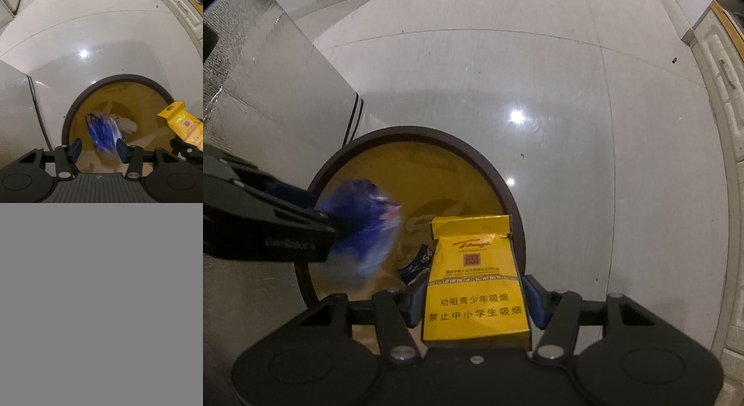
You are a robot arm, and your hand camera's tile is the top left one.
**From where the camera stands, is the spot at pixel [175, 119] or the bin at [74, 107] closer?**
spot at pixel [175, 119]

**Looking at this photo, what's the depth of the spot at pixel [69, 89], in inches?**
18.4

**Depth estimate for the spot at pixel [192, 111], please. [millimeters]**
507

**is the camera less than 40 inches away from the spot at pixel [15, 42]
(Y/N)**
Y

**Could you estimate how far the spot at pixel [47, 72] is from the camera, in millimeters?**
467

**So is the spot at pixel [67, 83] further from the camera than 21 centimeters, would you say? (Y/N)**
Y

